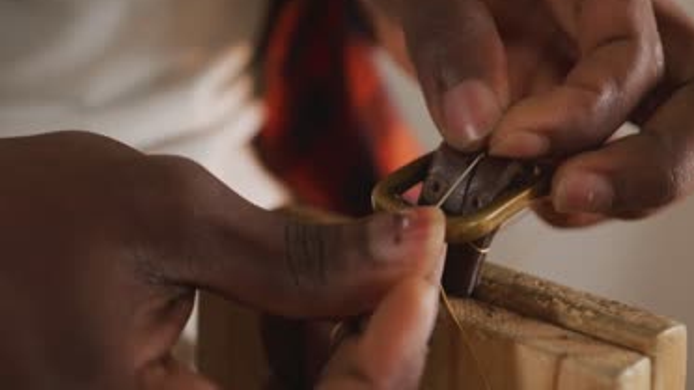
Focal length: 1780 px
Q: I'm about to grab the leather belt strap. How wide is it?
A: 2.9 centimetres wide.
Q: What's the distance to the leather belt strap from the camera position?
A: 44.7 centimetres or so.
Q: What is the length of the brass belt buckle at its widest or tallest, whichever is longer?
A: Around 4.2 centimetres long.
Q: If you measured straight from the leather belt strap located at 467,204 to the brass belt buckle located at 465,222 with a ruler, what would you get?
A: About 1.4 centimetres apart.
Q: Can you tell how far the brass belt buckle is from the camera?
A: Around 43.3 centimetres.
